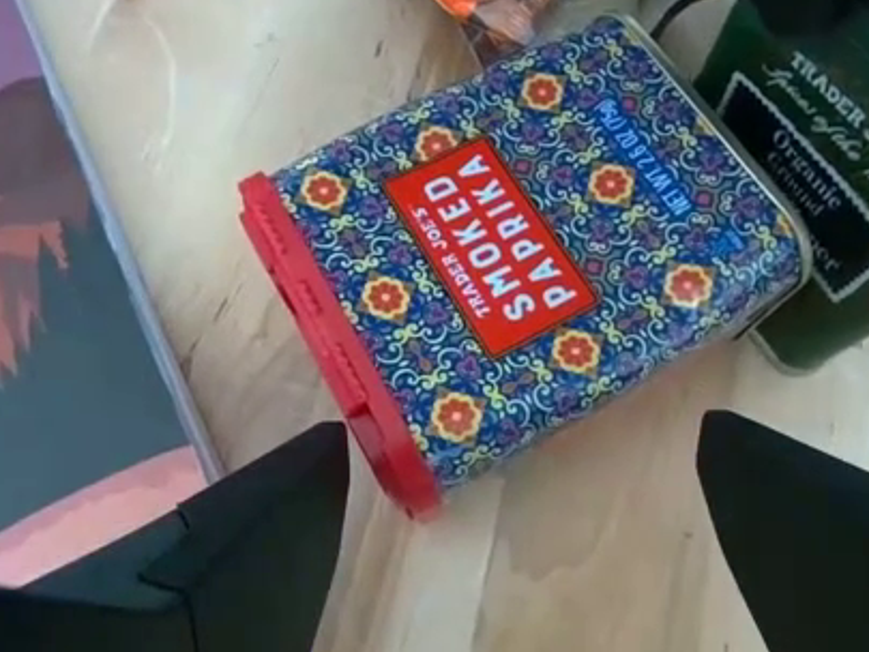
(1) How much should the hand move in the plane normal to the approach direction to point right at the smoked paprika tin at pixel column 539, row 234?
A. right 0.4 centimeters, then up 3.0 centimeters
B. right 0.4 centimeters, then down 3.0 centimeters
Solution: A. right 0.4 centimeters, then up 3.0 centimeters
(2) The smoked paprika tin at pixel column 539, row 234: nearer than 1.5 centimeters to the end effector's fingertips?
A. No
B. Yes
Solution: A. No
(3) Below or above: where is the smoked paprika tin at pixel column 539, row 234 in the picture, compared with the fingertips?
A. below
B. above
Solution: B. above
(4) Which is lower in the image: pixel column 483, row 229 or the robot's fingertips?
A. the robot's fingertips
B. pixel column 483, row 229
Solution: A. the robot's fingertips
